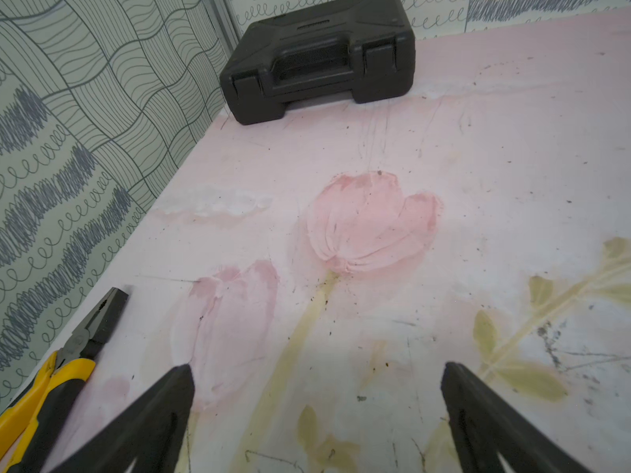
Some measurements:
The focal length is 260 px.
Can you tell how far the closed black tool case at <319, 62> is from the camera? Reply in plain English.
Roughly 32.6 cm.
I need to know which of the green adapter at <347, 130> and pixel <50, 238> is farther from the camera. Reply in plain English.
I can't find the green adapter in this picture.
